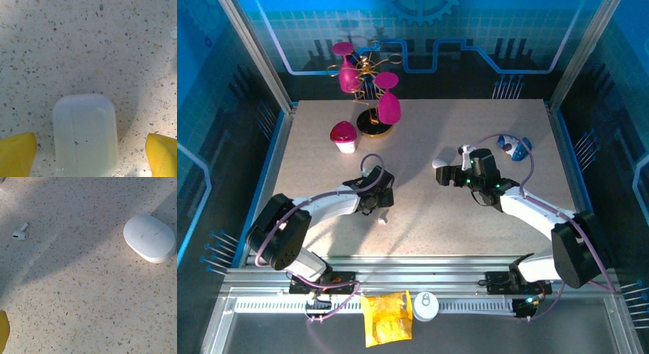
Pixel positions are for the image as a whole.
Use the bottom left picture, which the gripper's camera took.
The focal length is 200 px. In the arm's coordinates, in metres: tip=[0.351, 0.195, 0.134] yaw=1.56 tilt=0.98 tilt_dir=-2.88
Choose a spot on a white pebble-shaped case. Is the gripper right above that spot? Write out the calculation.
White pebble-shaped case: at (150, 238)
Going straight down, the gripper lands at: (149, 335)
Offset right in the image ≈ 0.015 m
Offset up in the image ≈ 0.089 m
Image right, in the arm's axes = (cos(yaw), sin(yaw)) = (cos(1.56), sin(1.56)) = (0.011, 1.000)
Image up, in the arm's axes = (-sin(yaw), cos(yaw)) = (-1.000, 0.011)
Move = offset right × image right + offset up × image up = 0.015 × (0.011, 1.000) + 0.089 × (-1.000, 0.011) = (-0.089, 0.016) m
New position = tip + move = (0.351, 0.195) + (-0.089, 0.016) = (0.262, 0.211) m
Distance to move = √((-0.089)² + 0.016²) = 0.090 m
Lined up (within 0.02 m)? 0.090 ≥ 0.02, so no
